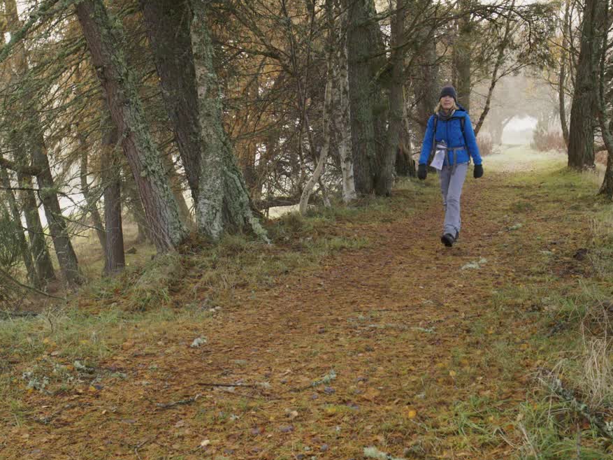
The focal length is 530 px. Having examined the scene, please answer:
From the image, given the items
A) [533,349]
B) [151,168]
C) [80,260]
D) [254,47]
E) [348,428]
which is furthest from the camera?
[80,260]

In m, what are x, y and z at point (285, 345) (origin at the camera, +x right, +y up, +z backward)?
(-0.17, -0.97, -4.49)

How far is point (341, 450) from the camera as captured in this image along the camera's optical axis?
2852 millimetres

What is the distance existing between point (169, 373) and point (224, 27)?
695 cm

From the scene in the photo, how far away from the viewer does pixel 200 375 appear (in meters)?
4.03

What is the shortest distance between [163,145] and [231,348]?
5.51 metres

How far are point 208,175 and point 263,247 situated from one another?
1.20 m

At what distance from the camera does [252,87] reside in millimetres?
11844

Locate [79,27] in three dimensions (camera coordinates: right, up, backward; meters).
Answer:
(-3.73, 3.33, -9.07)

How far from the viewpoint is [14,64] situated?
31.9 feet

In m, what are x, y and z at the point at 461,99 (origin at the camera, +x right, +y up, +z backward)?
(4.93, 4.13, -16.76)

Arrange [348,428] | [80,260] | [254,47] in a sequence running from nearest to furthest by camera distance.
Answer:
[348,428], [254,47], [80,260]

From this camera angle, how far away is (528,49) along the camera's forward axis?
10363 millimetres

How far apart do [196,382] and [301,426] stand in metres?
1.07

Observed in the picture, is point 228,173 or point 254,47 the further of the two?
point 254,47

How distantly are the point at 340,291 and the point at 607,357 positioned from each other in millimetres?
3024

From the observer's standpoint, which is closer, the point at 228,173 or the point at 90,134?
the point at 228,173

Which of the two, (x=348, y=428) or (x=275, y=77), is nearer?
(x=348, y=428)

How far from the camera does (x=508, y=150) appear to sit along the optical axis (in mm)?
34564

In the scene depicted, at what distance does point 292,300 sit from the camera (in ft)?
18.7

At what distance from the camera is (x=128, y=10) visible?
25.9ft

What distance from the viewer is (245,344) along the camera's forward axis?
462cm

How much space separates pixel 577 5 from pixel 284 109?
7598 mm
